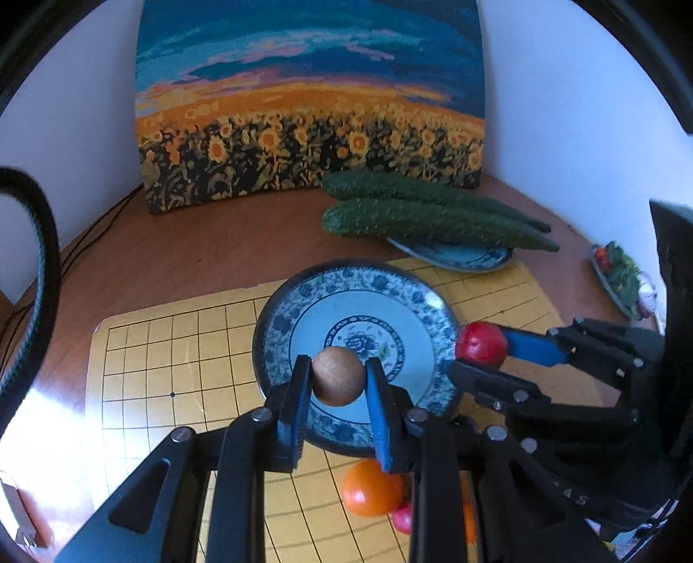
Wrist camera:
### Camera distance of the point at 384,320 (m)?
0.197 meters

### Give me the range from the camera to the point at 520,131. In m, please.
0.326 meters

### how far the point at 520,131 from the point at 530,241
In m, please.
0.295 meters

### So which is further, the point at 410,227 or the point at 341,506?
The point at 410,227

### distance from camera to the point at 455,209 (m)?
0.212 meters

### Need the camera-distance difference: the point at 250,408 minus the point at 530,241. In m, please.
-0.070 meters

